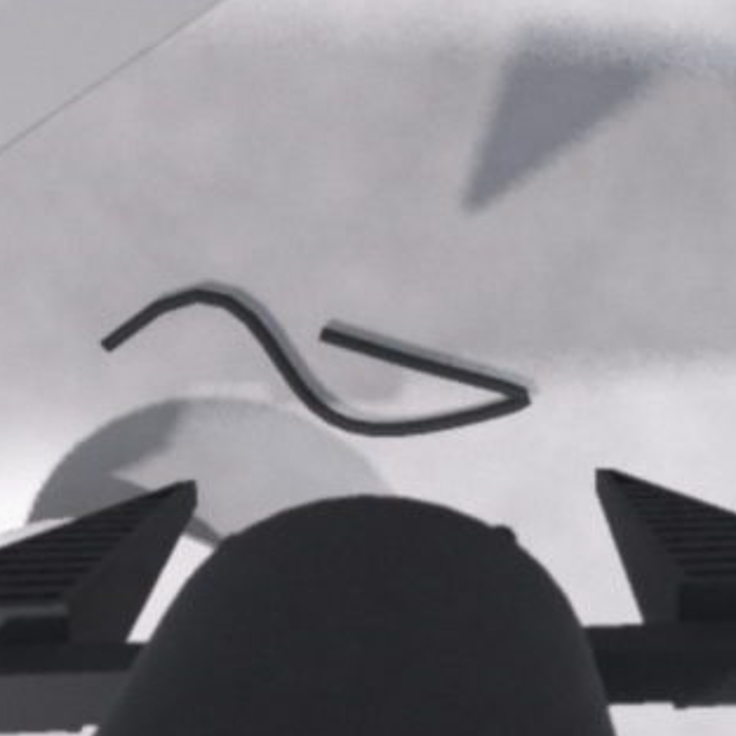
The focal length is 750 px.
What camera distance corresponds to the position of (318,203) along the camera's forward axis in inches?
8.94

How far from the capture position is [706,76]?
20.4cm

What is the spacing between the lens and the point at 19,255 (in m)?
0.241

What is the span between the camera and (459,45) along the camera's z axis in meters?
0.209

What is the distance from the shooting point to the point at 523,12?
0.204 metres

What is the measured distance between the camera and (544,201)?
220 millimetres

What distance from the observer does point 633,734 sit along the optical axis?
10.70 inches

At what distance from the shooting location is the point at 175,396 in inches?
9.85
